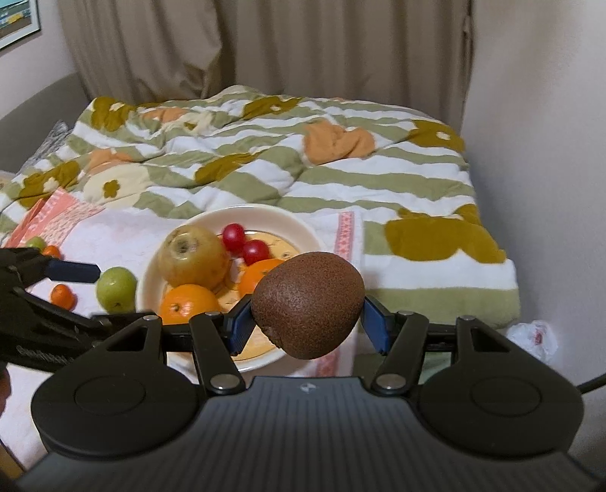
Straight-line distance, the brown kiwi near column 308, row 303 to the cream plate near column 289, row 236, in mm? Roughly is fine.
Approximately 204 millimetres

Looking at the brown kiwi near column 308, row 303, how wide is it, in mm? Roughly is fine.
Approximately 52 millimetres

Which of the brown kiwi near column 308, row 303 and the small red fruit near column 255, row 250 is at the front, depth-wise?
The brown kiwi

